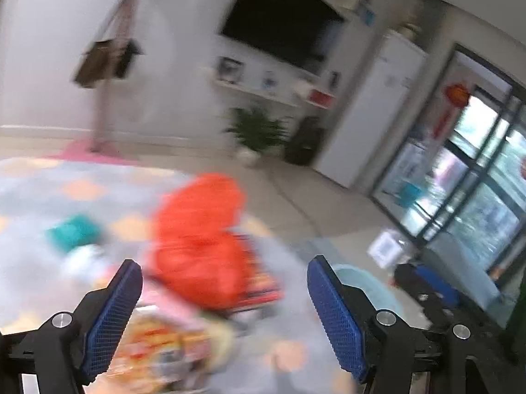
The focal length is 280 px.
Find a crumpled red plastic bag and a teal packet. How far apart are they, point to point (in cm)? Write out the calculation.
Crumpled red plastic bag: pixel (198, 240), depth ~ 24.4 cm
Teal packet: pixel (73, 231), depth ~ 26.7 cm
Gap across the image ~ 13.6 cm
Depth gap = 26.7 - 24.4 = 2.3 cm
Total distance = sqrt(gap across the image**2 + depth gap**2) = sqrt(13.6**2 + 2.3**2) = 13.8 cm
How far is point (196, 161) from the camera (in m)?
2.084
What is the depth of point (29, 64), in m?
1.233
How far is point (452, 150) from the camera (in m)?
3.162
